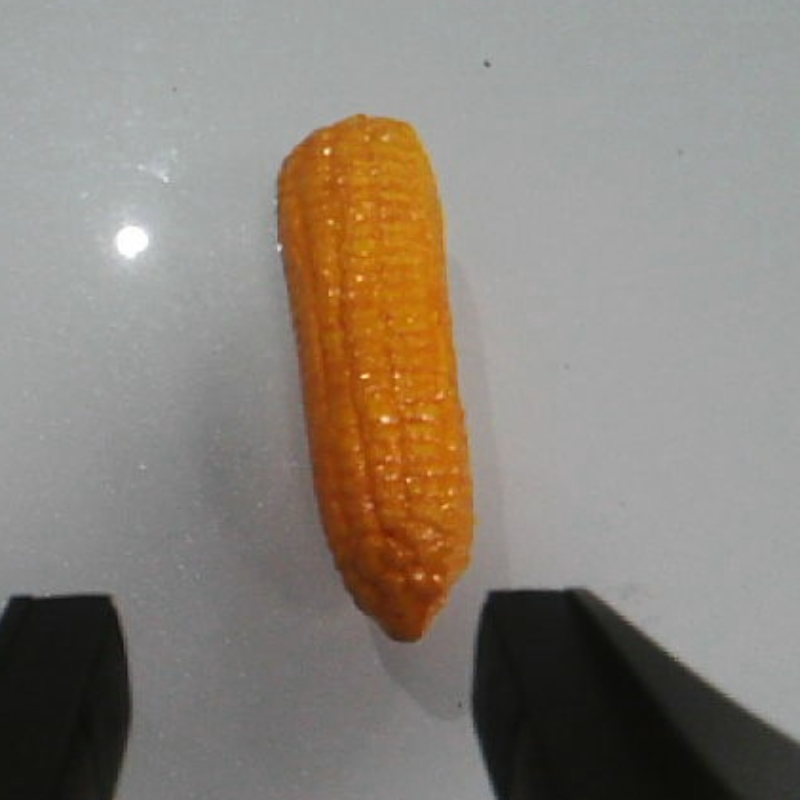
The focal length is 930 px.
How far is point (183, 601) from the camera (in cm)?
24.8
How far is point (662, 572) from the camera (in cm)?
23.9
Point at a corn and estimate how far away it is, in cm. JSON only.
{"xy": [379, 398], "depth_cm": 21.5}
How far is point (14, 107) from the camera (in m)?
0.306
